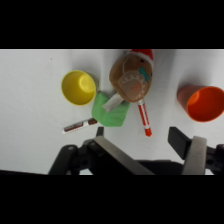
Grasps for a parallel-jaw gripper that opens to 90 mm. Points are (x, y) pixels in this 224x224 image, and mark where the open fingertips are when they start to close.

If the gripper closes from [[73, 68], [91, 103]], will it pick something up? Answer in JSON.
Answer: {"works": true}

